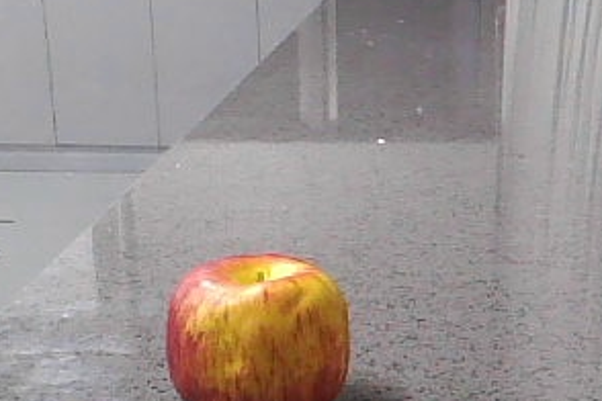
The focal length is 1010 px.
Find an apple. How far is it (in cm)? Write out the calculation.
Location: (254, 320)
Edges: (166, 345), (349, 345)
Span in the image = 349 − 166 = 183 px
Actual span ≈ 7.0 cm
Depth = focal length × actual span ÷ span in the image = 1010 × 7.0 ÷ 183 = 38.6 cm
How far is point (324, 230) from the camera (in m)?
0.662
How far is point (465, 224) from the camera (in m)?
0.679
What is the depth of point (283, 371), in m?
0.378
